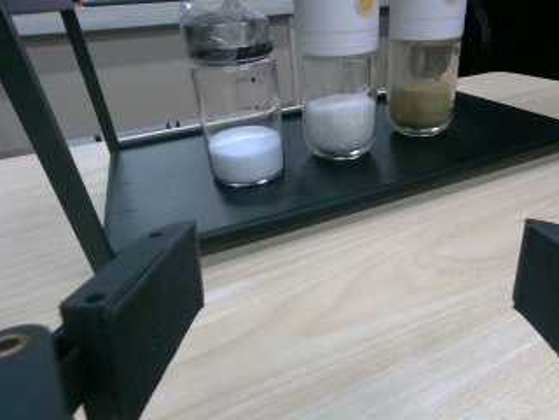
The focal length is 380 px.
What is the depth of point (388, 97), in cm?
33.8
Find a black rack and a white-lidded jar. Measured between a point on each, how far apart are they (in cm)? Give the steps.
Black rack: at (163, 188), depth ≈ 27.9 cm
White-lidded jar: at (336, 21), depth ≈ 24.3 cm
Difference in the image plane ≈ 16.4 cm
Depth difference = 27.9 - 24.3 = 3.6 cm
Distance = √(difference in the image plane² + depth difference²) = √(16.4² + 3.6²) = 16.8 cm
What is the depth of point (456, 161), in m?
0.296
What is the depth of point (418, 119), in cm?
32.4
